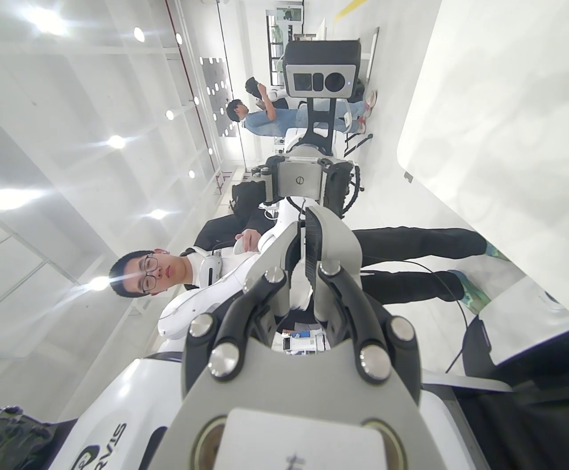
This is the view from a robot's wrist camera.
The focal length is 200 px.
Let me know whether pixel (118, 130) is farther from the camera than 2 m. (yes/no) Yes
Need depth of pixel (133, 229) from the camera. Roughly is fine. 4.0 m
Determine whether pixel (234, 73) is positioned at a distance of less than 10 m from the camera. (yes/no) Yes
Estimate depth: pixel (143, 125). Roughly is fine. 4.3 m
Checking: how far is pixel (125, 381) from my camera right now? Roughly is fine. 0.3 m
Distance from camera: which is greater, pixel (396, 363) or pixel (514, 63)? Pixel (514, 63)
